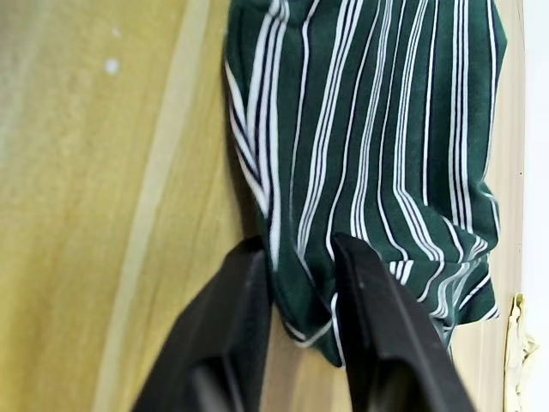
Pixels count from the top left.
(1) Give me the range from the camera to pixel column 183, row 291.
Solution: 0.083 metres
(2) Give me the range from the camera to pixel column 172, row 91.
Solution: 0.081 metres
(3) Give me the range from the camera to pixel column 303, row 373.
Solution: 0.116 metres
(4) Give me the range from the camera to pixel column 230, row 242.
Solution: 0.091 metres
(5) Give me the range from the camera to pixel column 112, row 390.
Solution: 0.076 metres
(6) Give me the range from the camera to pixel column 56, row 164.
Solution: 0.067 metres
